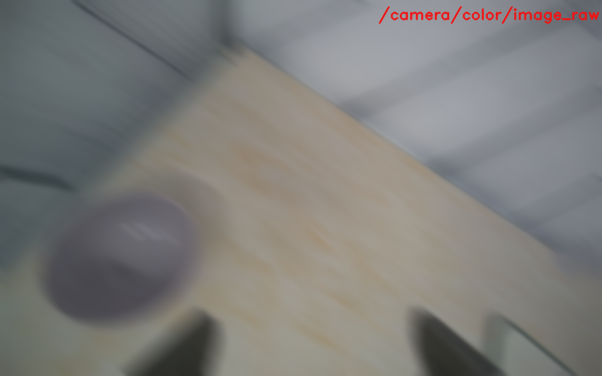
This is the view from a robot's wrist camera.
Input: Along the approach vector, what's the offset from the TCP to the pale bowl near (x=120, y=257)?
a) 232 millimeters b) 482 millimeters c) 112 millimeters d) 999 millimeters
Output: c
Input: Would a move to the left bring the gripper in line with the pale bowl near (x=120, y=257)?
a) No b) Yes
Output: b
